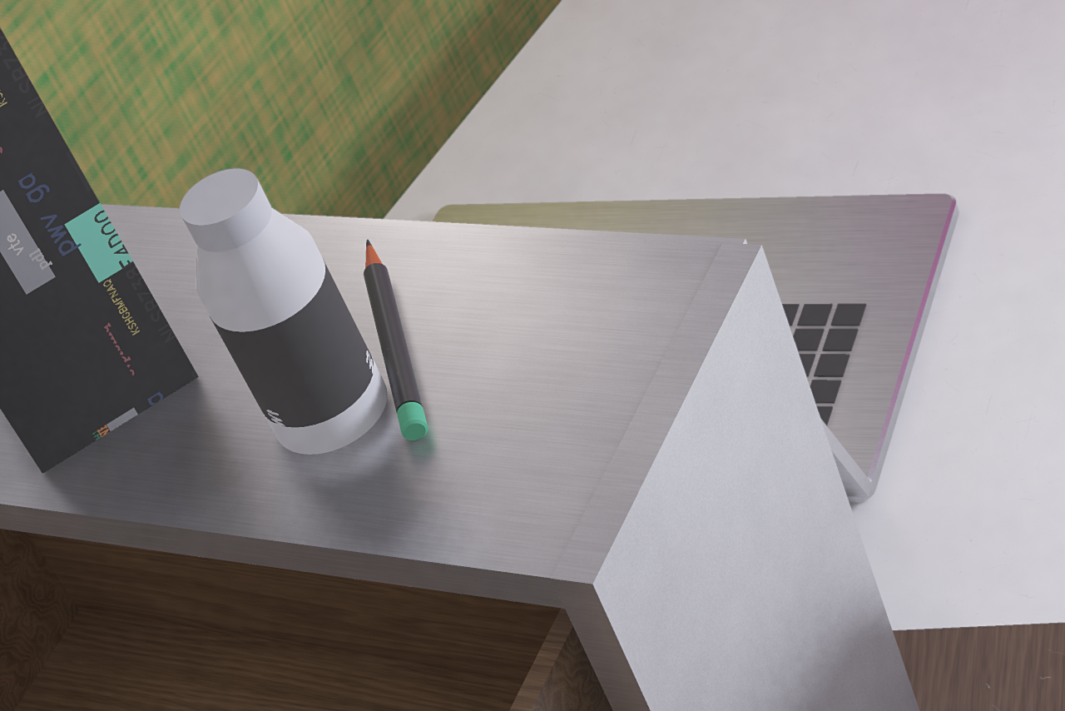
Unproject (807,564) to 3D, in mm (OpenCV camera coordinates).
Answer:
(111, 85, 987)

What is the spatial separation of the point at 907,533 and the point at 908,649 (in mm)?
74

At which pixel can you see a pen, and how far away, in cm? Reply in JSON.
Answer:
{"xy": [393, 347], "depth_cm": 93.6}

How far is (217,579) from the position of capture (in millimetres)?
1033

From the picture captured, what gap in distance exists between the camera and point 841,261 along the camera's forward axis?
1.34 metres

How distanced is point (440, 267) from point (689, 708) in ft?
0.68

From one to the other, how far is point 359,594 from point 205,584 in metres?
0.08

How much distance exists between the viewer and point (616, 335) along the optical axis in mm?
916

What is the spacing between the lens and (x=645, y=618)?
34.00 inches

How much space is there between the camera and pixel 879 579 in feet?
3.87

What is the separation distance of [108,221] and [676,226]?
1.771 feet

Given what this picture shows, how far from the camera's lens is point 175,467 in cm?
94.2

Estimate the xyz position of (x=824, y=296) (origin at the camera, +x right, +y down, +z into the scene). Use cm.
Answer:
(15.9, -3.2, 132.0)

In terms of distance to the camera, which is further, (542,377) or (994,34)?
(994,34)

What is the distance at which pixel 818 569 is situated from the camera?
997 millimetres

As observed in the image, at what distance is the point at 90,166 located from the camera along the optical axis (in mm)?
1498

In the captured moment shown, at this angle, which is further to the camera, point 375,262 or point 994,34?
point 994,34

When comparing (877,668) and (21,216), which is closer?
(21,216)
